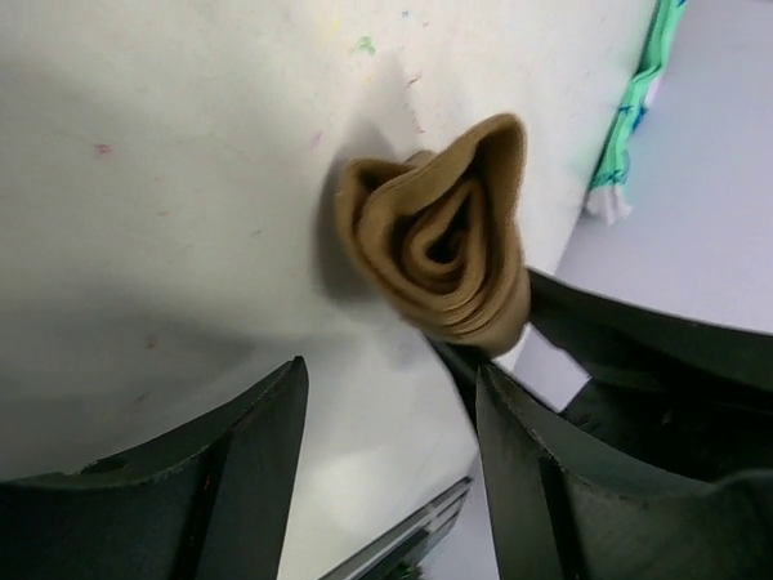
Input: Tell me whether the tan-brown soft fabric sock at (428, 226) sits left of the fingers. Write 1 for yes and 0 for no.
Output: 0
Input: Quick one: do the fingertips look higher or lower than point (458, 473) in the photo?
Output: higher
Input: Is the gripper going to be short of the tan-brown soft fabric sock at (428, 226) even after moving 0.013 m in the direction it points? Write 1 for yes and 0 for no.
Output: 1
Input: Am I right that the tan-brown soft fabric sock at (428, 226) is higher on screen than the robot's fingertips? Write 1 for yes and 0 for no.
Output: 1
